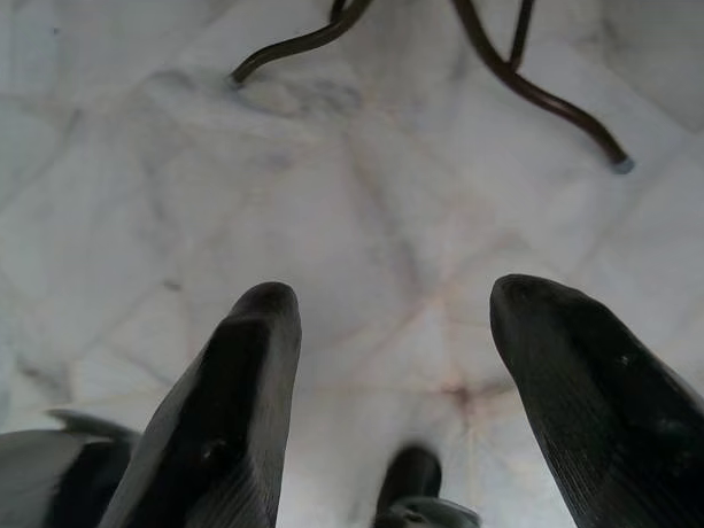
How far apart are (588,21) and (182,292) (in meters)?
0.862

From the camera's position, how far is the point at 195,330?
709 mm

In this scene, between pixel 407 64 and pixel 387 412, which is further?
pixel 407 64

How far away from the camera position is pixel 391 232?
2.322ft

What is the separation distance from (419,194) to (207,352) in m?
0.675

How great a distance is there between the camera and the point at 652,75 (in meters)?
0.821

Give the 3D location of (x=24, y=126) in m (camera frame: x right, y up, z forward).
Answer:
(-0.605, 0.254, 0.851)

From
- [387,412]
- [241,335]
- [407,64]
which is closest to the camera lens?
[241,335]

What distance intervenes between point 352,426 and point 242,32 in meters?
0.704

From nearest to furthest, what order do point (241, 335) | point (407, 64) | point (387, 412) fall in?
1. point (241, 335)
2. point (387, 412)
3. point (407, 64)

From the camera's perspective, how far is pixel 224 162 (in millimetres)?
793

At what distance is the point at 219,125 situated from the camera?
0.809 m

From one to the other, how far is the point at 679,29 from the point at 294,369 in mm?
1058

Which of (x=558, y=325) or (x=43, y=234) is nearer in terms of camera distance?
(x=558, y=325)

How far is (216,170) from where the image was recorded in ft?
2.598

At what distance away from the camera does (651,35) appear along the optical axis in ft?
2.765

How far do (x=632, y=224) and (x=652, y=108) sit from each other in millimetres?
256

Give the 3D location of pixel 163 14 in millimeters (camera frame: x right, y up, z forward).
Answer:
(-354, 469, 867)

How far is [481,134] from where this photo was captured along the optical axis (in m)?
0.755

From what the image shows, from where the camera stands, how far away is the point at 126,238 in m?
0.786

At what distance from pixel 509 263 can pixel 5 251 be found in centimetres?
85.0

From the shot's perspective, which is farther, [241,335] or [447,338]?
[447,338]

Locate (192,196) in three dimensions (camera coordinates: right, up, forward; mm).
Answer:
(-272, 113, 787)
